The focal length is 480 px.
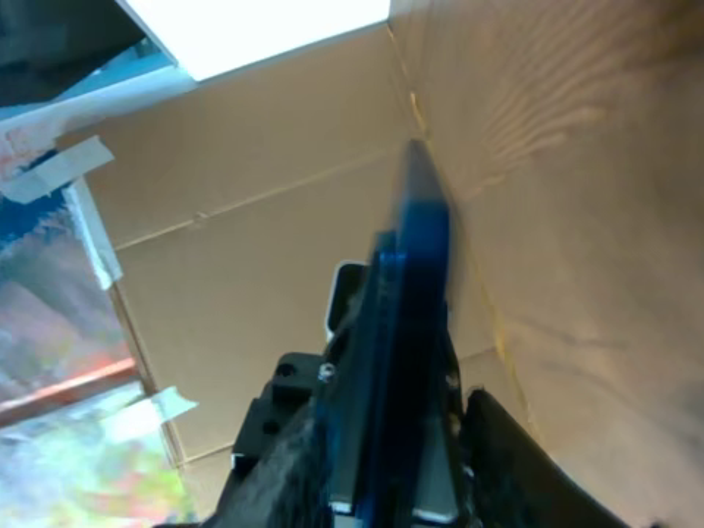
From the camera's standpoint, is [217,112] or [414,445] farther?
[217,112]

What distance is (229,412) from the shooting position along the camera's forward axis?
0.814 meters

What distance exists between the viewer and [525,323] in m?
0.636

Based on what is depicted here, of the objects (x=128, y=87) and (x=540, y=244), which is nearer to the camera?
(x=540, y=244)

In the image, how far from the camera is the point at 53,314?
82.2cm

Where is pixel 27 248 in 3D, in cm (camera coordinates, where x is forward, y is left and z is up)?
(82.1, 53.8, 2.6)

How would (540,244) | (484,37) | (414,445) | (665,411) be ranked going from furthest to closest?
1. (540,244)
2. (484,37)
3. (665,411)
4. (414,445)

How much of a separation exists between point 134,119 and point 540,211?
68.4cm

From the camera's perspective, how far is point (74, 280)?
820 millimetres

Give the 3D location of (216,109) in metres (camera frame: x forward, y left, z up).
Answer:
(0.816, 0.227, 0.262)

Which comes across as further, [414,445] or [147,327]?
[147,327]

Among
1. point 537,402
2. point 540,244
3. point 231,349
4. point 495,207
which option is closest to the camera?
point 540,244

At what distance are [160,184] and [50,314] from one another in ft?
0.934

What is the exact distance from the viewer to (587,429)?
54.8 cm

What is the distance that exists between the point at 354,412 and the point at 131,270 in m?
0.777

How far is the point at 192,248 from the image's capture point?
2.668 feet

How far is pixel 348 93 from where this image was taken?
2.659ft

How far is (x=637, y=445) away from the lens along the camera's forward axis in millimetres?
430

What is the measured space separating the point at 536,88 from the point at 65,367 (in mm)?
833

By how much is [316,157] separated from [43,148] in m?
0.454

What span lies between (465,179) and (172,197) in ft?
1.585

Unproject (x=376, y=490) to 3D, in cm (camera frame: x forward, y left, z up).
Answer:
(13.1, -0.7, -6.2)

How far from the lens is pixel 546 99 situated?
37.5cm
